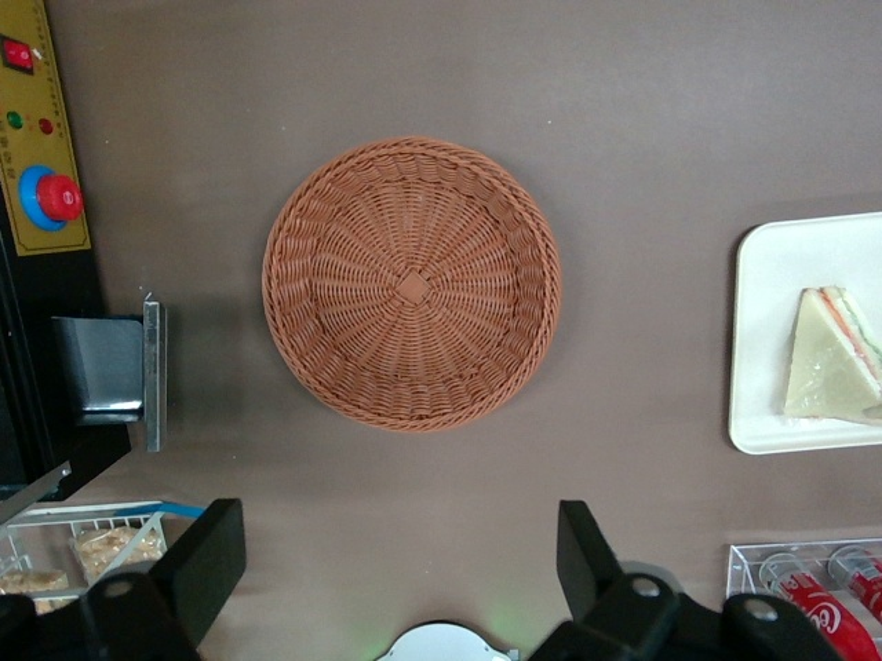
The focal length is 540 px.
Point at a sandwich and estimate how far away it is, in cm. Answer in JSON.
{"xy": [833, 358], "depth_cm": 58.1}
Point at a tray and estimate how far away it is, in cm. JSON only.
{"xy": [764, 324], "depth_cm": 58.2}
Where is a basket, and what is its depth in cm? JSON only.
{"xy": [411, 282], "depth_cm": 56.3}
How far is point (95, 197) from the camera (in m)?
0.558
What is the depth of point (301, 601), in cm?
69.4
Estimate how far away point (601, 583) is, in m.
0.112
